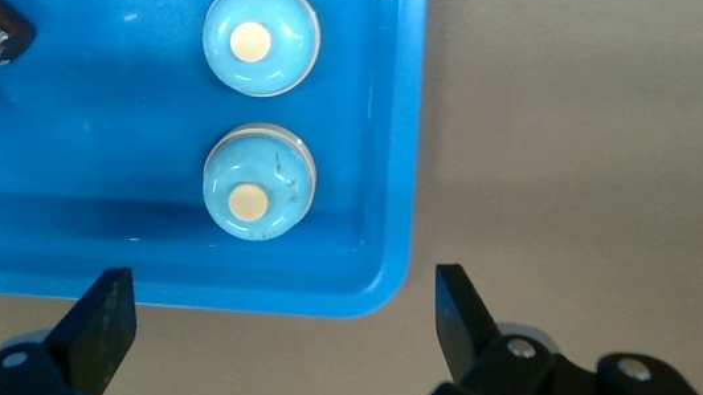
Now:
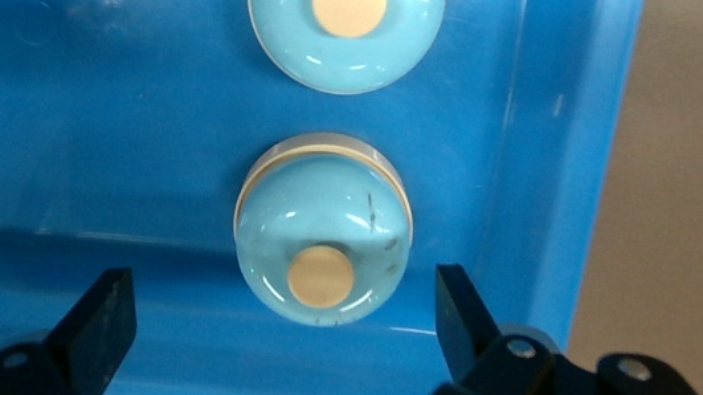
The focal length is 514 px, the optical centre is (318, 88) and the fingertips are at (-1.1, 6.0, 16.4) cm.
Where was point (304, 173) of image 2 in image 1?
[240, 145]
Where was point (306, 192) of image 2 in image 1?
[240, 155]
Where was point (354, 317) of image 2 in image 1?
[274, 232]
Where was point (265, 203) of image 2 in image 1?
[217, 163]
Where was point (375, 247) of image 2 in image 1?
[280, 184]
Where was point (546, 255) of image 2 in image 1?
[389, 190]
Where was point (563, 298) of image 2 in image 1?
[403, 220]
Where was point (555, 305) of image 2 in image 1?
[399, 224]
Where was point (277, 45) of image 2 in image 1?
[220, 71]
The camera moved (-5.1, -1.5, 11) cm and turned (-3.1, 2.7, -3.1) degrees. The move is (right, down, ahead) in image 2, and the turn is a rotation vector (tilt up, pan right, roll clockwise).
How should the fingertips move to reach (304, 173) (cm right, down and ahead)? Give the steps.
Match in image 1: (240, 145)
Lens distortion: small
Without the rotation = (240, 145) rotated by (3.1, -2.7, 3.1) degrees = (213, 112)
Shift in x = 213 - 304 = -91 px
Pixels from centre = 213 - 318 = -105 px
Depth = (focal length · move right - pixels from centre · move ahead) / shift = (514 · (-5.1) - (-105) · 11) / (-91) = (-2621.4 - (-1155)) / (-91) = -1466.4 / (-91) = 16.1 cm
Right of the camera = (x - centre x) · depth / focal length = (304 - 318) · 16.1 / 514 = -0.4 cm
Down from the camera = (y - centre y) · depth / focal length = (173 - 88) · 16.1 / 514 = 2.7 cm
Offset = (right, down, depth) - fingertips = (-0.4, 2.7, 16.1) - (-1.1, 6.0, 16.4) = (0.7, -3.3, -0.3) cm
Between the fingers? no
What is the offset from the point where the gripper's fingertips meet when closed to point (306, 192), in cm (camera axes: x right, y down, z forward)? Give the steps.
Match in image 1: (240, 155)
Lens distortion: small
Without the rotation = (240, 155) rotated by (3.1, -2.7, 3.1) degrees = (213, 122)
Shift in x = 213 - 306 = -93 px
Pixels from centre = 213 - 318 = -105 px
Depth = (focal length · move right - pixels from centre · move ahead) / shift = (514 · (-5.1) - (-105) · 11) / (-93) = (-2621.4 - (-1155)) / (-93) = -1466.4 / (-93) = 15.8 cm
Right of the camera = (x - centre x) · depth / focal length = (306 - 318) · 15.8 / 514 = -0.4 cm
Down from the camera = (y - centre y) · depth / focal length = (192 - 88) · 15.8 / 514 = 3.2 cm
Offset = (right, down, depth) - fingertips = (-0.4, 3.2, 15.8) - (-1.1, 6.0, 16.4) = (0.7, -2.8, -0.6) cm
Between the fingers? no
